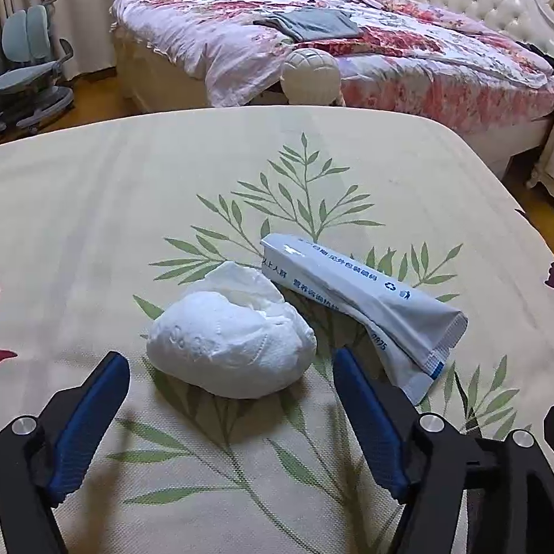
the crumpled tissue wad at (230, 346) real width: 4.5 cm
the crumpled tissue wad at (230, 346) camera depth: 10.6 cm
